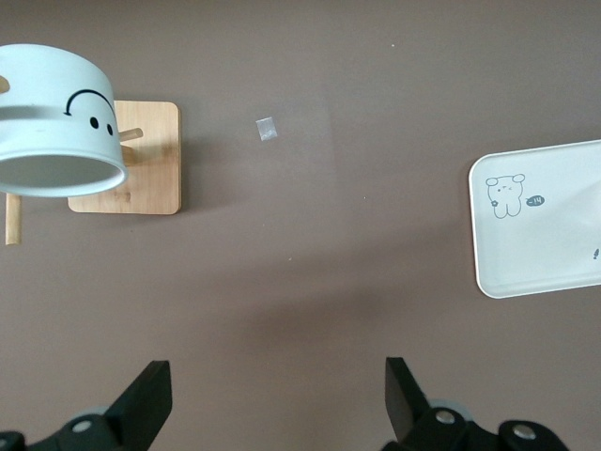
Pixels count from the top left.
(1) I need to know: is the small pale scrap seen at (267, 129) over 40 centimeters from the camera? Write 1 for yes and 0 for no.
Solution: 1
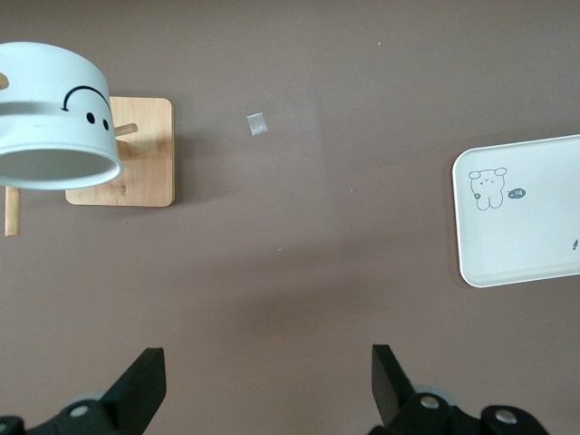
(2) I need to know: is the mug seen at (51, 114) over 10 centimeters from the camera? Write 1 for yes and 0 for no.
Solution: 1
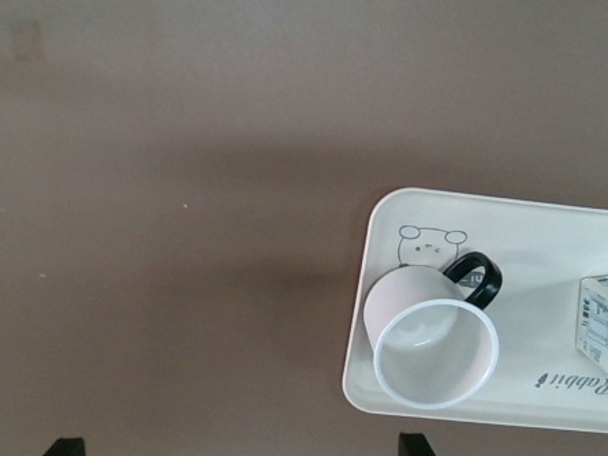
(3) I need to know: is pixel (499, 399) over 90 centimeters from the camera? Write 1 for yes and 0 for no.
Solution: 0
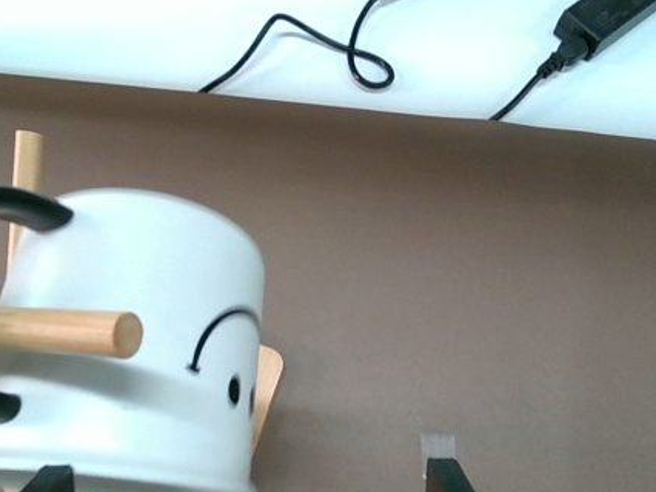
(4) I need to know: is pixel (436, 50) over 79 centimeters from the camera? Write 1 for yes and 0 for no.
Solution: 0
